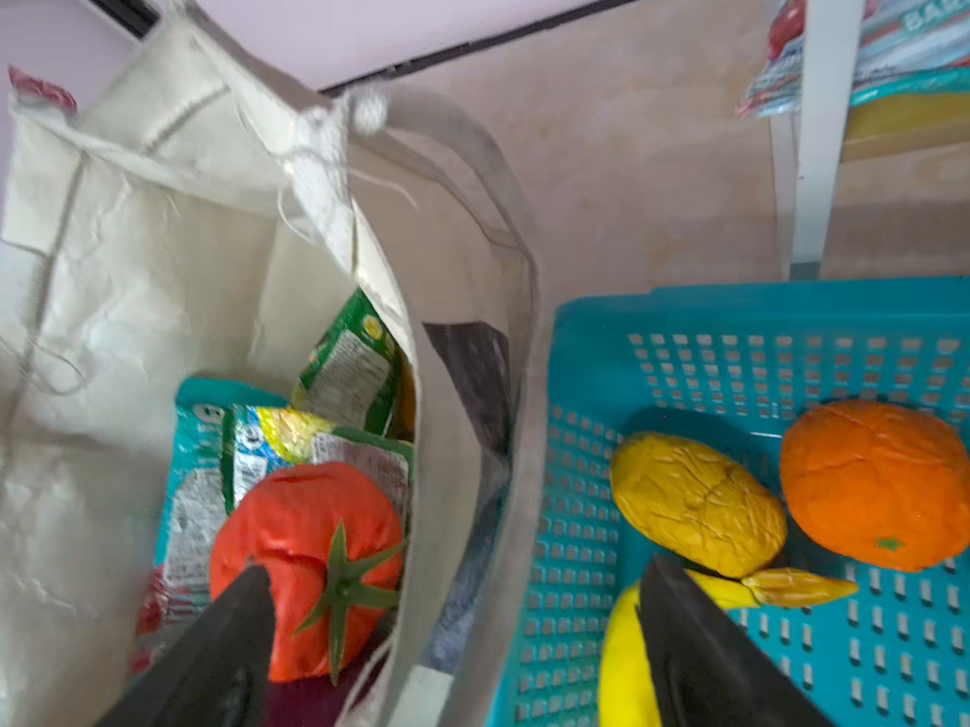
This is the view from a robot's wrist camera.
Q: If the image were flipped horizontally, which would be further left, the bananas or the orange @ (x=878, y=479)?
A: The orange
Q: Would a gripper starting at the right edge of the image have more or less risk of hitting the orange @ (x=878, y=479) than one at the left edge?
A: More
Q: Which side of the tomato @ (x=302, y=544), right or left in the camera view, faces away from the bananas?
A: Left
